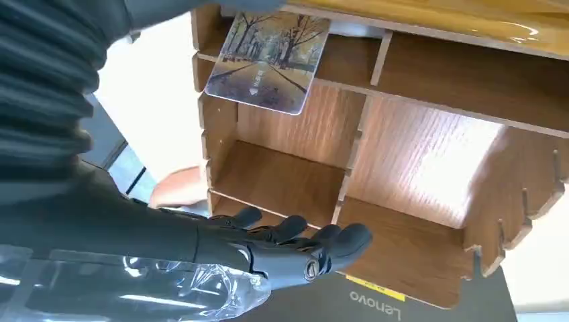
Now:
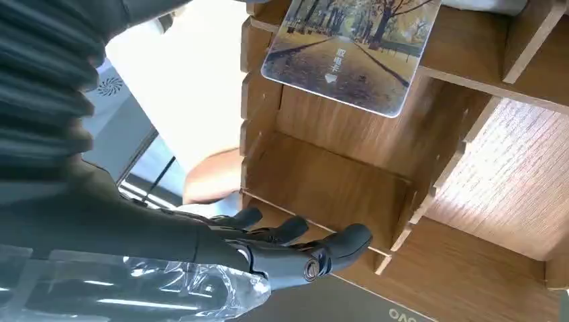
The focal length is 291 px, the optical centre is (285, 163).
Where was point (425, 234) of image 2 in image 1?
[366, 215]
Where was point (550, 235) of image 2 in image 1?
[459, 206]
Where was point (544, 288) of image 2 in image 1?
[462, 250]
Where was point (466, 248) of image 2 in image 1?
[400, 224]
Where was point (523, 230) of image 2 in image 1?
[440, 204]
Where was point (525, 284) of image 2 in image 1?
[445, 248]
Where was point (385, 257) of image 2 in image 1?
hidden
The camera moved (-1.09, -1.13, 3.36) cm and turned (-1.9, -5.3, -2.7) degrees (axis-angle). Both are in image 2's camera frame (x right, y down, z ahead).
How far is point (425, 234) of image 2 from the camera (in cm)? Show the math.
Match in image 1: (366, 215)
Lens distortion: small
With the camera's turn undone = (366, 215) rotated by (1.9, 5.3, 2.7) degrees = (393, 211)
Parallax in x = 393 - 425 = -32 px
Pixels from centre = 393 - 285 = 108 px
Depth = (focal length × move right - pixels from centre × move ahead) / parallax = (291 × (-1.09) - 108 × 3.36) / (-32) = (-317.19 - 362.88) / (-32) = -680.07 / (-32) = 21.3 cm
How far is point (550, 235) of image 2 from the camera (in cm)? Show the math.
Match in image 1: (459, 206)
Lens distortion: small
With the camera's turn undone = (459, 206) rotated by (1.9, 5.3, 2.7) degrees = (495, 208)
Parallax in x = 495 - 550 = -55 px
Pixels from centre = 495 - 285 = 210 px
Depth = (focal length × move right - pixels from centre × move ahead) / parallax = (291 × (-1.09) - 210 × 3.36) / (-55) = (-317.19 - 705.6) / (-55) = -1022.79 / (-55) = 18.6 cm
